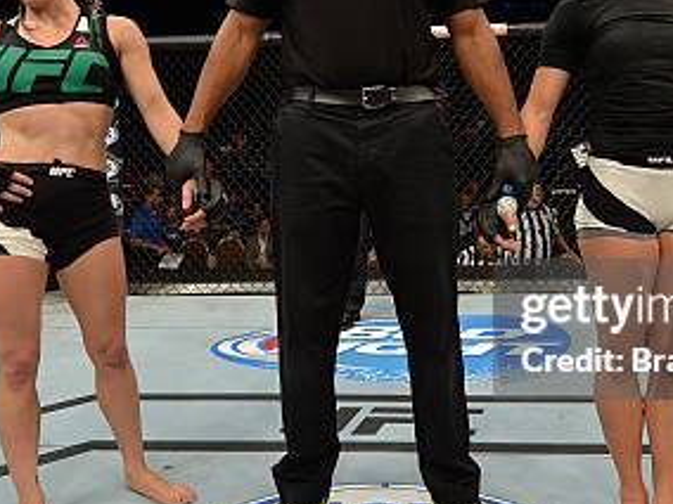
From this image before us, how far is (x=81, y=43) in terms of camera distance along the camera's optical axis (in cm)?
199

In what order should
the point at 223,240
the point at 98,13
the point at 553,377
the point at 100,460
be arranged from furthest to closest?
the point at 223,240
the point at 553,377
the point at 100,460
the point at 98,13

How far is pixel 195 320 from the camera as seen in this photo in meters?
4.42

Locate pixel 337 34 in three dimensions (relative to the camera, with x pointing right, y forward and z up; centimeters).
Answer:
(0, 170, 48)

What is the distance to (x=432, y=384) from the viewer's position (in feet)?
6.03

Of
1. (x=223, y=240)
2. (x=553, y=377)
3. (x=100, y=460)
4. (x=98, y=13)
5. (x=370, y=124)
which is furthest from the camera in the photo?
(x=223, y=240)

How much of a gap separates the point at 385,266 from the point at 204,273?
3856 millimetres

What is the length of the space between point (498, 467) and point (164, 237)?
4517mm

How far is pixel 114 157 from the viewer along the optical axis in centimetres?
454

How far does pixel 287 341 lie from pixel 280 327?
45 millimetres

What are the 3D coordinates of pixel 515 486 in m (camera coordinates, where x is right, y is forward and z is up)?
(0.49, 2.24, -0.64)

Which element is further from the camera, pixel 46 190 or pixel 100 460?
pixel 100 460

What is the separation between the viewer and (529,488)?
222 centimetres

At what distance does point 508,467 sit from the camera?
2.37m

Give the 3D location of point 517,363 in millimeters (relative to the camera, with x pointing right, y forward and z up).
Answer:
(795, 3511, -479)

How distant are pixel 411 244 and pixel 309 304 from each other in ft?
0.89

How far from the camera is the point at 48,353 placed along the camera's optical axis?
12.5 ft

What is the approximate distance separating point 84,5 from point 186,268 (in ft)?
13.8

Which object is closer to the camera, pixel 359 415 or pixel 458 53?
pixel 458 53

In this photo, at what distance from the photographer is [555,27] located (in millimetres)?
1869

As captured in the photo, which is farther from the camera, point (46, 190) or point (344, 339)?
point (344, 339)

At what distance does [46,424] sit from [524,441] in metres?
1.63

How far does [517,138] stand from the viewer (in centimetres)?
184
